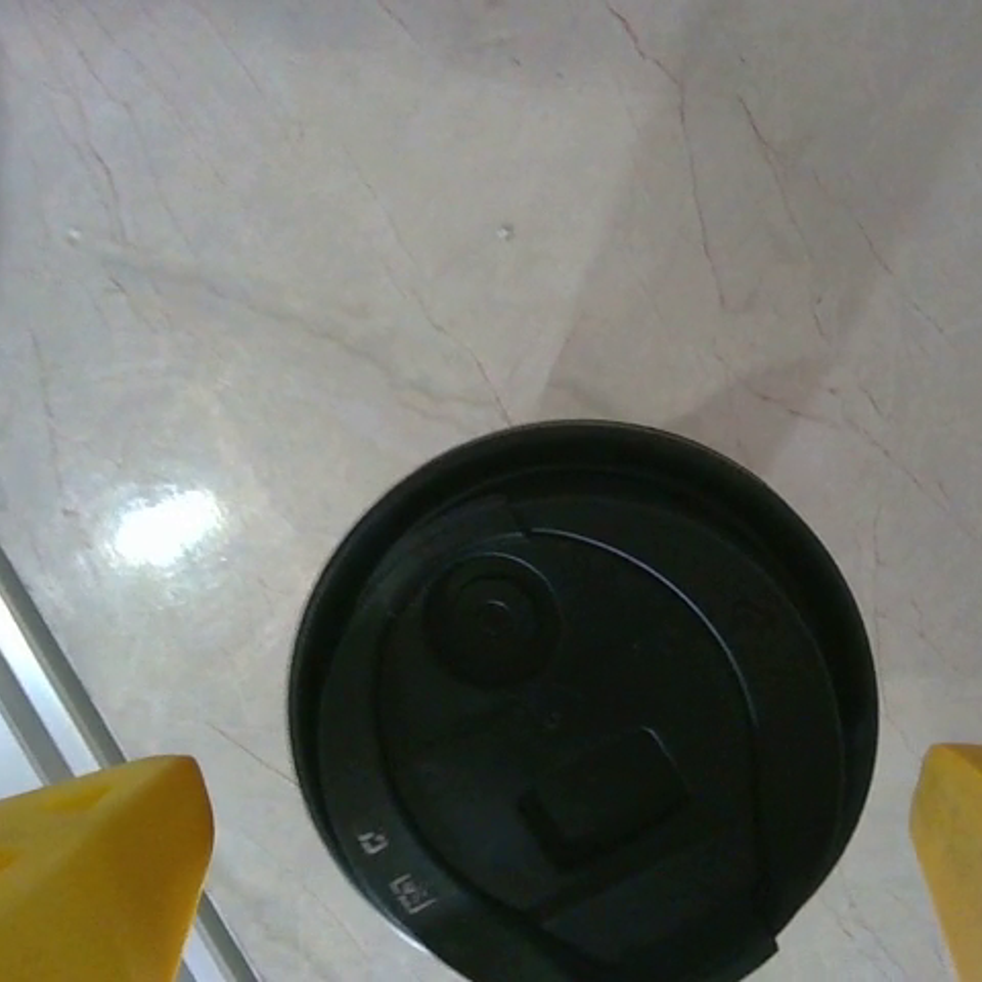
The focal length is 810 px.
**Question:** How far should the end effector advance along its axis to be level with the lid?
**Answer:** Still 15 mm.

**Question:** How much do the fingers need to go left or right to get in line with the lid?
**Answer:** For the lid: 4 mm right.

